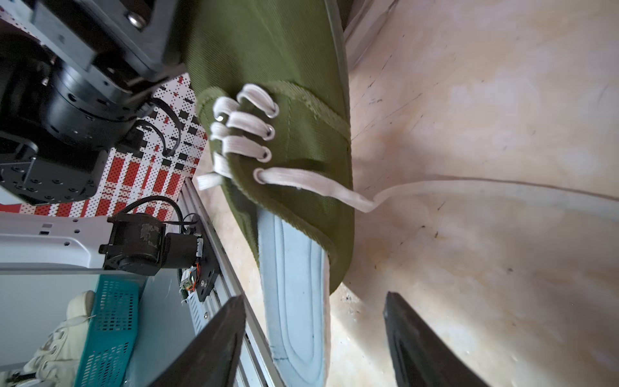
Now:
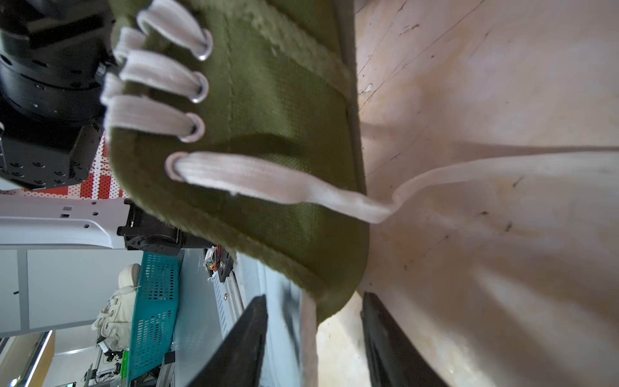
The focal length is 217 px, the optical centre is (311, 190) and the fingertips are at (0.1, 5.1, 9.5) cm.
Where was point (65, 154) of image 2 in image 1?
[86, 173]
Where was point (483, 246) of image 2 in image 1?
[423, 247]
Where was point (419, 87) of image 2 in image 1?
[382, 142]
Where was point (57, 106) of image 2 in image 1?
[94, 133]
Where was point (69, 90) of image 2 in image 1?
[112, 121]
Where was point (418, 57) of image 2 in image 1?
[381, 121]
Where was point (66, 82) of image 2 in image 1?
[115, 115]
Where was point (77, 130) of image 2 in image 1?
[97, 153]
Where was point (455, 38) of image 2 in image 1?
[404, 114]
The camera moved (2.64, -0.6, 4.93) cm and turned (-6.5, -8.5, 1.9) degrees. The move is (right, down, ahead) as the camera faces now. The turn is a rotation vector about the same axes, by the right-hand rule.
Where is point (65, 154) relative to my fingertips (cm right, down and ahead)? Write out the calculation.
Same point in image 1: (86, 173)
Lens distortion: small
Without the rotation = (86, 173) rotated by (6.5, 8.5, -1.9) degrees = (141, 158)
Parallax in x = 141 − 65 = 76 px
Pixels from centre = 141 − 311 = -170 px
Depth = (focal length × move right − pixels from centre × move ahead) ÷ parallax = (217 × 2.64 − (-170) × 4.93) ÷ 76 = (572.88 − (-838.1)) ÷ 76 = 1410.98 ÷ 76 = 18.6 cm
Right of the camera ≈ -21.1 cm
Down from the camera ≈ -2.8 cm
From the fingertips = (right, down, depth) − fingertips = (-21.1, -2.8, 18.6) − (0.1, 5.1, 9.5) = (-21.2, -7.9, 9.1) cm
Would closing now pinch that exact spot? no
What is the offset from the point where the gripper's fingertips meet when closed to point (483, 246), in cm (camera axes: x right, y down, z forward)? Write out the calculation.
Same point in image 1: (423, 247)
Lens distortion: small, but non-square pixels can throw off triangulation
Depth ≈ 10.7 cm
Right of the camera ≈ 8.5 cm
Down from the camera ≈ 2.6 cm
From the fingertips = (right, down, depth) − fingertips = (8.5, 2.6, 10.7) − (0.1, 5.1, 9.5) = (8.4, -2.5, 1.2) cm
Would closing now pinch that exact spot? no
